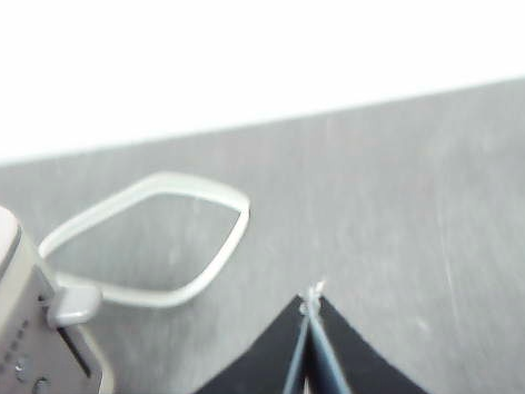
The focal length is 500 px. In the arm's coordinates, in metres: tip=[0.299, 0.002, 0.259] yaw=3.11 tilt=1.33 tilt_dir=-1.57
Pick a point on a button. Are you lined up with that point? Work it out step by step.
Button: pixel (40, 390)
Going straight down, the gripper lands: below the picture
Error right in the picture ≈ -0.173 m
Error up in the picture ≈ 0.078 m
Picture right, in the arm's axes = (cos(yaw), sin(yaw)) = (cos(3.11), sin(3.11)) = (-1.000, 0.032)
Picture up, in the arm's axes = (-sin(yaw), cos(yaw)) = (-0.032, -1.000)
Move = error right × picture right + error up × picture up = -0.173 × (-1.000, 0.032) + 0.078 × (-0.032, -1.000) = (0.171, -0.084) m
Target = tip + move = (0.299, 0.002) + (0.171, -0.084) = (0.470, -0.082) m
Distance to move = √(0.171² + (-0.084)²) = 0.191 m
Lined up (within 0.02 m)? 0.191 ≥ 0.02, so no
